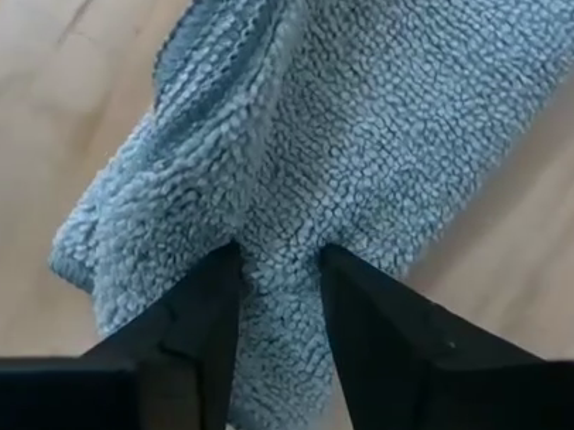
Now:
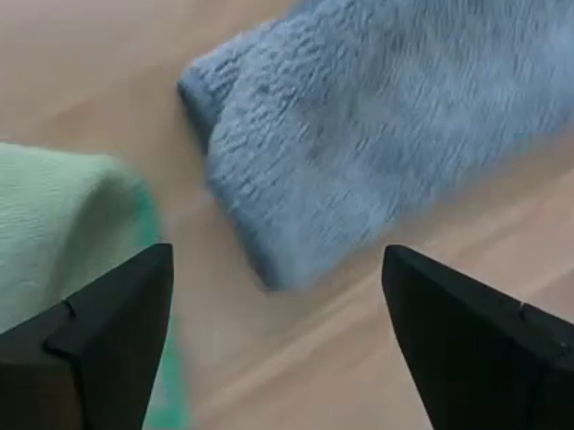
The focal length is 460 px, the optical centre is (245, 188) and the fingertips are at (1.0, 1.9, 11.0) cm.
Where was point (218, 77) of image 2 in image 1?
[90, 248]
